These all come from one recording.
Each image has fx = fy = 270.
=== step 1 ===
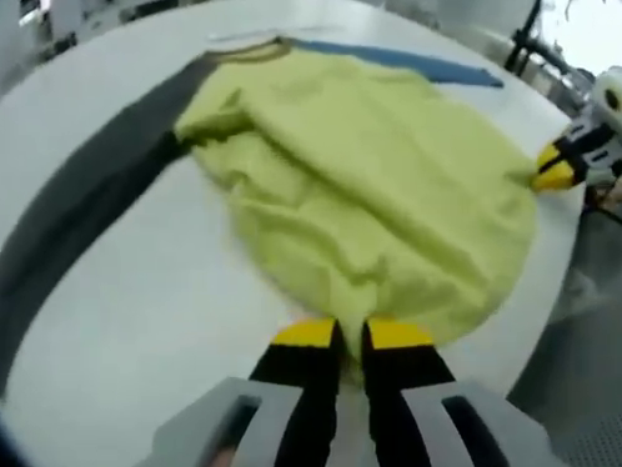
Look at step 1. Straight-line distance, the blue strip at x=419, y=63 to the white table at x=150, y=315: 492 millimetres.
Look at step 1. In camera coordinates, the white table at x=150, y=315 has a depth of 121 millimetres.
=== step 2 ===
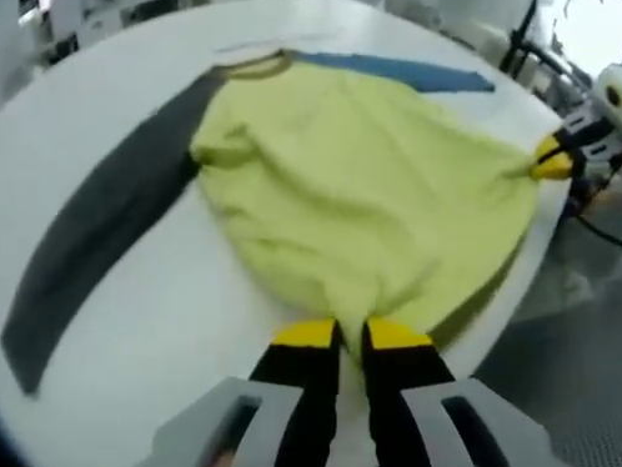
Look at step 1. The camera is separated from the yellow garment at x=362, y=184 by 159 millimetres.
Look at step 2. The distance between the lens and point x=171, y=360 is 147 millimetres.
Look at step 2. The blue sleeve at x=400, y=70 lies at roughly 388 millimetres from the camera.
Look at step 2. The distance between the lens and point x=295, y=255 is 173 millimetres.
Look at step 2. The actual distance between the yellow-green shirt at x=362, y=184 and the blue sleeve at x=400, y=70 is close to 323 millimetres.
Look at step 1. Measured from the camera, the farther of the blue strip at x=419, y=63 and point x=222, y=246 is the blue strip at x=419, y=63.
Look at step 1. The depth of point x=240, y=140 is 185 millimetres.
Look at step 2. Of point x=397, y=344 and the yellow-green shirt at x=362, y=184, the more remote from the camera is the yellow-green shirt at x=362, y=184.
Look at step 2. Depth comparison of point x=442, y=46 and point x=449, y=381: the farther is point x=442, y=46.
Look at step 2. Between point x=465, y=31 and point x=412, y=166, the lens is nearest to point x=412, y=166.
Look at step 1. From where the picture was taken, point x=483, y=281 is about 136 millimetres away.
